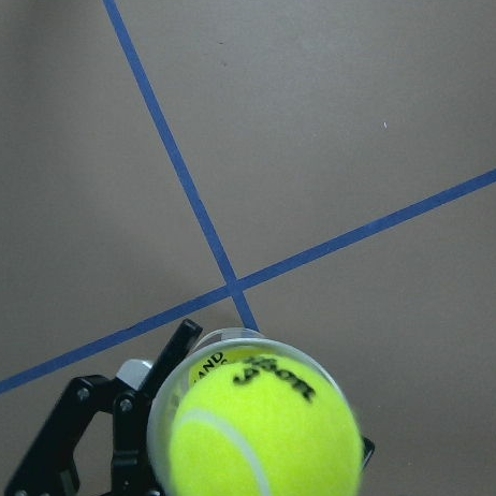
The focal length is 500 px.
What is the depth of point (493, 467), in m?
0.379
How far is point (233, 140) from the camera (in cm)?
43.3
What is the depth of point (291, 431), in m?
0.164
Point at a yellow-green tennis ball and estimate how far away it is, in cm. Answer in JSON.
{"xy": [263, 429], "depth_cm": 16.4}
